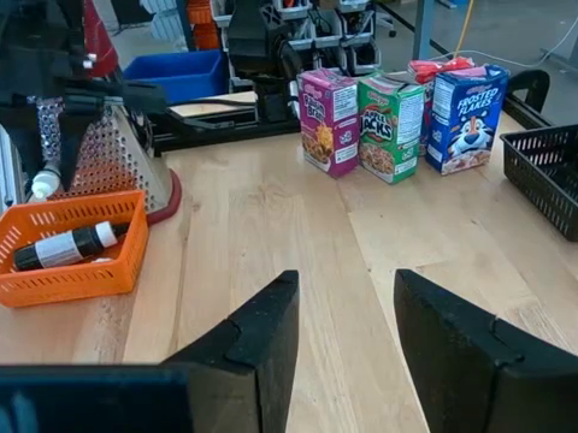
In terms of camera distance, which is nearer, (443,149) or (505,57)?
(443,149)

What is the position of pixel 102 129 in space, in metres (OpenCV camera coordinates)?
(-0.198, -0.093, 0.422)

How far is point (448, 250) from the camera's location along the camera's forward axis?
39.5cm

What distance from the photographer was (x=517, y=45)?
310.7 centimetres

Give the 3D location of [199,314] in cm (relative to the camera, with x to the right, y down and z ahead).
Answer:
(-8.4, 9.3, 37.1)

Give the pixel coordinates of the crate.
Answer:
[15, 279]

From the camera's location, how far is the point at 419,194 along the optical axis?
1.543 ft

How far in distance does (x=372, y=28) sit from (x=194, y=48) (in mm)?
1157

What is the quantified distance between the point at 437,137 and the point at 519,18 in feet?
13.66

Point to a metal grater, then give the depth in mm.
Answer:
(114, 149), 436 mm

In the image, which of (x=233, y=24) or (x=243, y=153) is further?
(x=243, y=153)

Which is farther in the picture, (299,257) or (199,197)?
(199,197)

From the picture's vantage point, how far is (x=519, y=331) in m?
0.07

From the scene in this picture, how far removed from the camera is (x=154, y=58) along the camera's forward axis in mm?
2322

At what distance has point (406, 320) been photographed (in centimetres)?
9.3

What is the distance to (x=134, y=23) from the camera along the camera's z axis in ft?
11.84

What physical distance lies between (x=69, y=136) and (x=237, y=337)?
0.32 meters

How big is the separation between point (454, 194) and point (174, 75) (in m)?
2.25

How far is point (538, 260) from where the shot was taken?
0.37 m
